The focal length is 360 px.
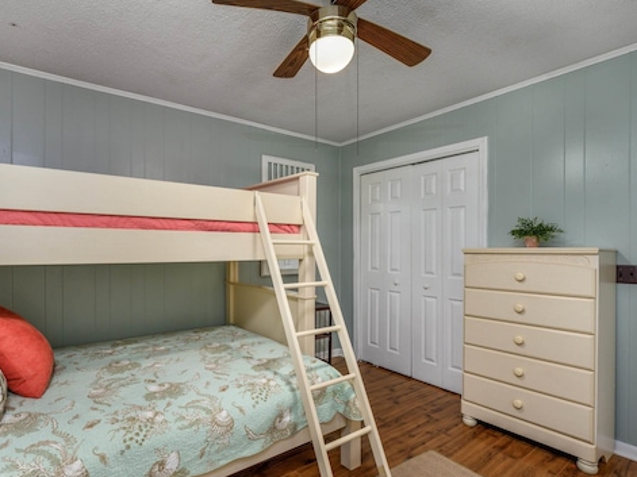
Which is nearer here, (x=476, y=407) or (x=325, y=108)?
(x=476, y=407)

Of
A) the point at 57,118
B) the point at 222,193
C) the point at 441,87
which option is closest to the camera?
the point at 222,193

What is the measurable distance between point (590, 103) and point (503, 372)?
5.78ft

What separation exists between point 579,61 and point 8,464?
3517 mm

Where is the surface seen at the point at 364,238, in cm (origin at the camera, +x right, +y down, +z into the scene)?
(45, 1, 386)

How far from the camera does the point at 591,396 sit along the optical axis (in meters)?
2.10

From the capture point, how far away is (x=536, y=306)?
2302mm

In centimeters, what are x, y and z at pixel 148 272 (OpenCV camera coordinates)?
(-133, 27, 267)

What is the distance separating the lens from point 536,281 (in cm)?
230

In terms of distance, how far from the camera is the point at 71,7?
171 cm

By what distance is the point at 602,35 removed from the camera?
2.26 meters

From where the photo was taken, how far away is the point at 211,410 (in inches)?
58.2

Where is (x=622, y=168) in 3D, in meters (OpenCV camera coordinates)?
(1.76, -0.40, 2.41)

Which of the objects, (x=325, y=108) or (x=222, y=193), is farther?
(x=325, y=108)

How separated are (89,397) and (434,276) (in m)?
2.73

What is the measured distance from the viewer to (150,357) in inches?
80.1

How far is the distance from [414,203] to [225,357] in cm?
221

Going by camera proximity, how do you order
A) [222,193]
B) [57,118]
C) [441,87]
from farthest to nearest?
[441,87], [57,118], [222,193]

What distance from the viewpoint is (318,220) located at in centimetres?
386

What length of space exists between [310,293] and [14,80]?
237 cm

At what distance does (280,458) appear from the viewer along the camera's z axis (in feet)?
6.62

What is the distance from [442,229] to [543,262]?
102 cm

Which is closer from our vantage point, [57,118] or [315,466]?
[315,466]
